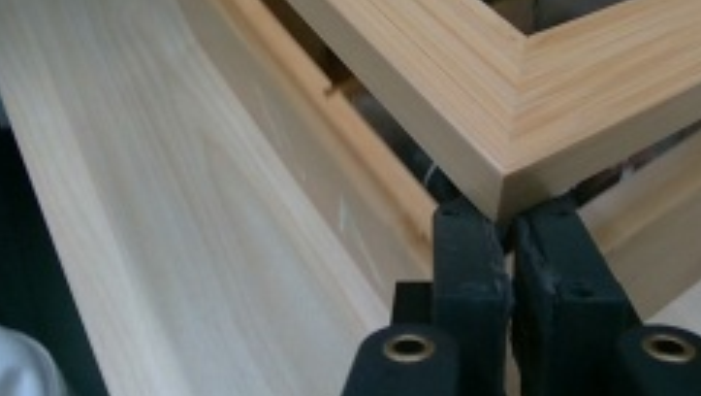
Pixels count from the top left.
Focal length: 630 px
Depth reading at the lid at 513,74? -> 4.1 inches
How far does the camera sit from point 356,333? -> 8.2 inches
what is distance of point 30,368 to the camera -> 11.2 inches
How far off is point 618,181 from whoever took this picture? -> 5.0 inches
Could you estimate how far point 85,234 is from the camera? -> 10.1 inches
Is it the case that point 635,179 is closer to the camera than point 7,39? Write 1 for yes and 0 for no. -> 1
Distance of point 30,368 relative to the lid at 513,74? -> 10.1 inches
